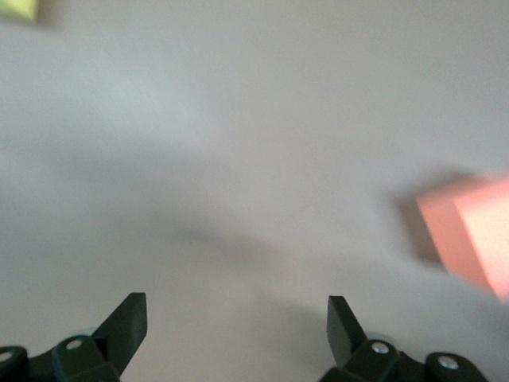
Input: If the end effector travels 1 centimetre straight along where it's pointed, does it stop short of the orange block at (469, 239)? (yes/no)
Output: yes
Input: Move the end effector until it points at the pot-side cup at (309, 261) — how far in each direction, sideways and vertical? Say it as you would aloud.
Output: pot-side cup not visible
